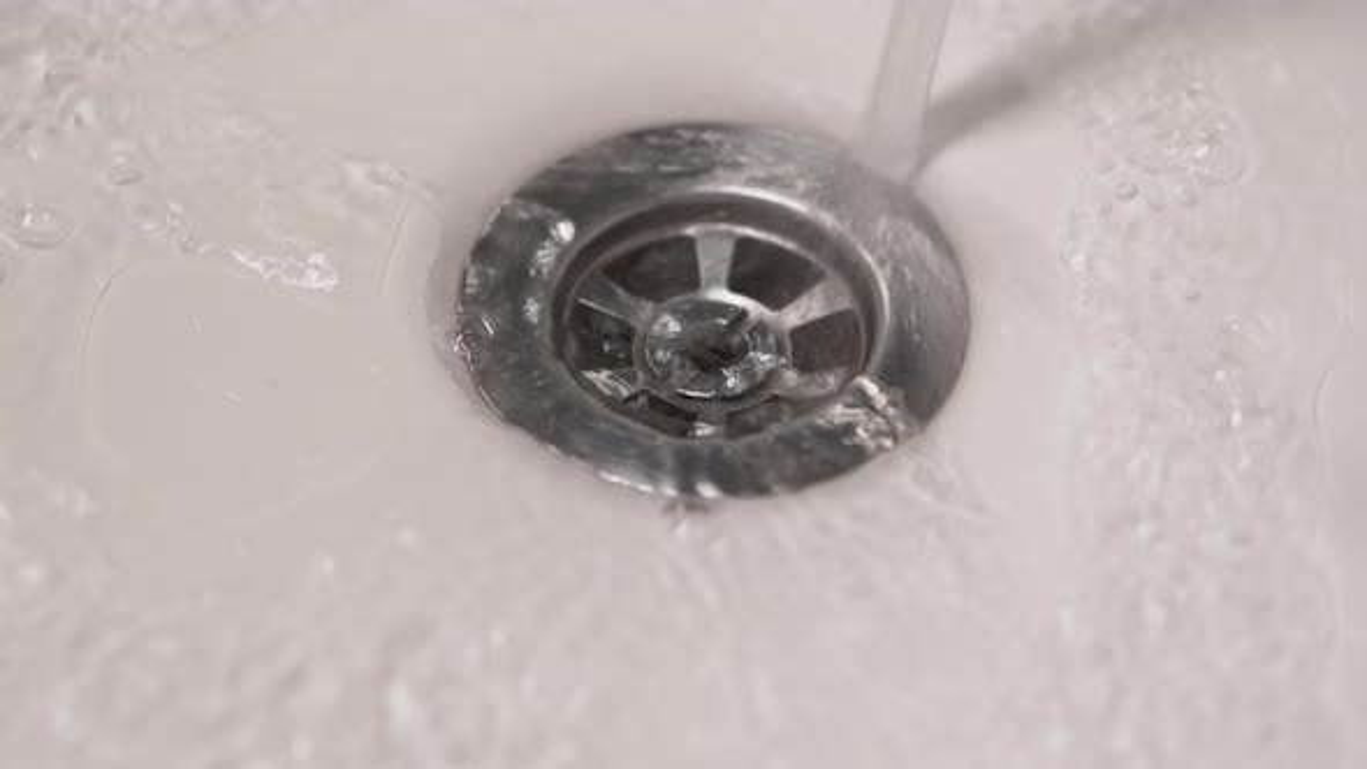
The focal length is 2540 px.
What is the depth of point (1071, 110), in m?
0.33
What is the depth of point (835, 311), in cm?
32.9
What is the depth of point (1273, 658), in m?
0.28
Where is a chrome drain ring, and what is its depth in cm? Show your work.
Location: (712, 311)
Edges: (462, 302), (967, 320)
Size in pixels = sqrt((967 - 462)^2 + (320 - 302)^2) = 505 px
Actual size ≈ 6.5 cm
Depth = focal length * actual size / size in pixels = 2540 * 6.5 / 505 = 32.7 cm
